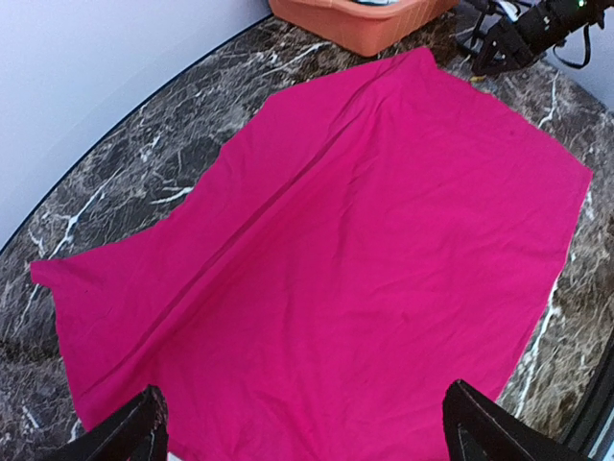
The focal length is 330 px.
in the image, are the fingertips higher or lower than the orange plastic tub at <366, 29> lower
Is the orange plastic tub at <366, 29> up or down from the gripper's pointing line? up
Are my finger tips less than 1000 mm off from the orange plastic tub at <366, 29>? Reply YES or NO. YES
